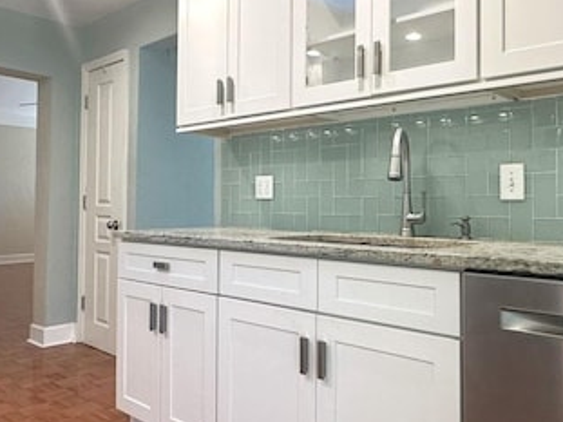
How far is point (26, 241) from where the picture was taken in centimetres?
930

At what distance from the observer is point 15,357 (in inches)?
139

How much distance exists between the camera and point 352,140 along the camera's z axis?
2163mm

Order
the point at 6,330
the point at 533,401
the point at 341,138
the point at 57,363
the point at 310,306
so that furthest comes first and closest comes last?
the point at 6,330, the point at 57,363, the point at 341,138, the point at 310,306, the point at 533,401

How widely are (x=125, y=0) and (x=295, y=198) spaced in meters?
2.05

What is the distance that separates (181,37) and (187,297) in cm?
130

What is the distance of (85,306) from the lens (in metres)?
3.84

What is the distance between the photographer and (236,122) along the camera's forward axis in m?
2.27

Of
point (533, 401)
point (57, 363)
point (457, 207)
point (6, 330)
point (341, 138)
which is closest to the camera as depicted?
point (533, 401)

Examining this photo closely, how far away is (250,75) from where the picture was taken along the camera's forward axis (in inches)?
85.1

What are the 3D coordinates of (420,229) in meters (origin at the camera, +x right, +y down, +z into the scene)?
(0.54, 0.06, 1.93)

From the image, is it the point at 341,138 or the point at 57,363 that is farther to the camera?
the point at 57,363

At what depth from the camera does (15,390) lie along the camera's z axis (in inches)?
115

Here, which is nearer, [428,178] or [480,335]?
[480,335]

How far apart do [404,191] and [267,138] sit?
88cm

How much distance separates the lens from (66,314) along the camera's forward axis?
3906mm

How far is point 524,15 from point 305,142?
1.13 m

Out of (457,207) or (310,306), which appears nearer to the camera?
(310,306)

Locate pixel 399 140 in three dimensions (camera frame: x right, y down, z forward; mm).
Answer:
(423, -257, 1787)

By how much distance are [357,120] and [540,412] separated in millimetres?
1337

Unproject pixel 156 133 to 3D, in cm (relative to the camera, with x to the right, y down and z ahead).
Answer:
(-85, -55, 349)

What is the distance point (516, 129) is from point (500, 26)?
1.28ft

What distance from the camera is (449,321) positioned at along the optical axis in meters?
1.24
